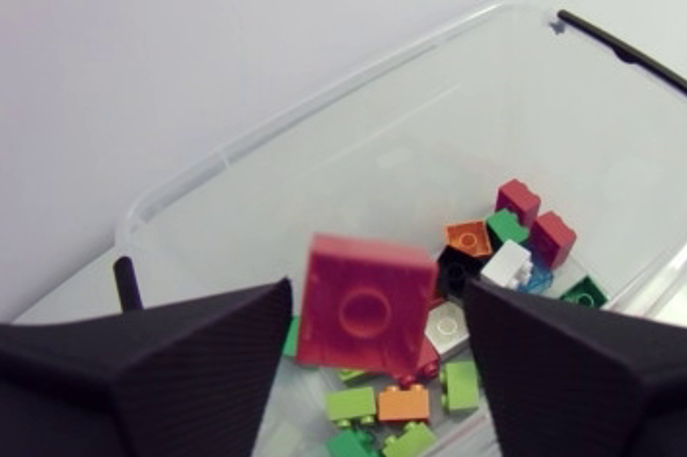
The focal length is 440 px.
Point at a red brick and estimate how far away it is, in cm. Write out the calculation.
Position in the image: (362, 304)
Edges: (302, 297), (427, 316)
Size in pixels = sqrt((427 - 302)^2 + (316 - 297)^2) = 126 px
Actual size ≈ 2.9 cm
Distance from the camera = focal length * actual size / size in pixels = 440 * 2.9 / 126 = 10.1 cm
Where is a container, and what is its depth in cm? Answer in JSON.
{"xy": [627, 150], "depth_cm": 23.5}
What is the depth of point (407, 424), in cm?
24.4
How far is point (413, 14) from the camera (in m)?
0.519
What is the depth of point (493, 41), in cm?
26.9
